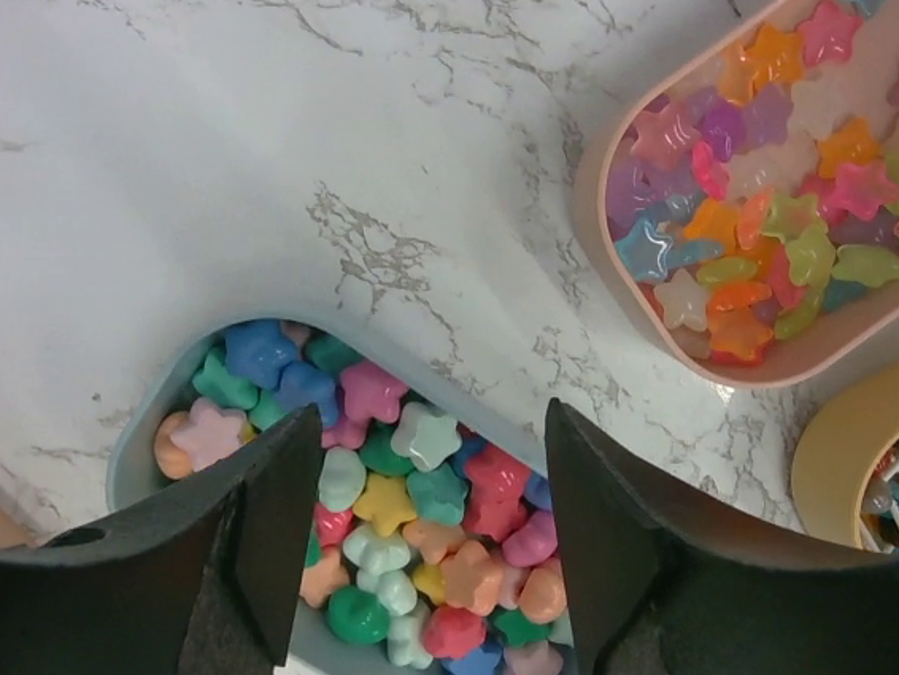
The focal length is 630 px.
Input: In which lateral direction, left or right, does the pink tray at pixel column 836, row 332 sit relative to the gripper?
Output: Right
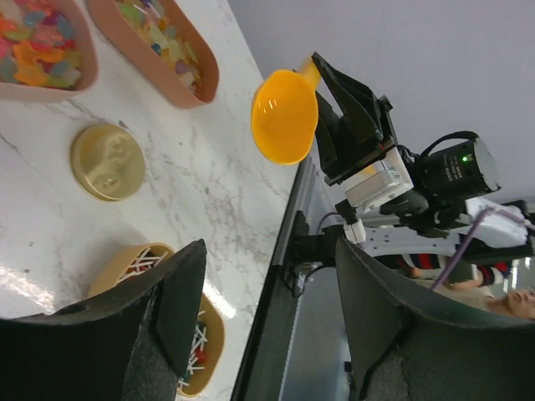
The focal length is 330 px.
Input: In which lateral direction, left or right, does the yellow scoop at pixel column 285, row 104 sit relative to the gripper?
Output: Right
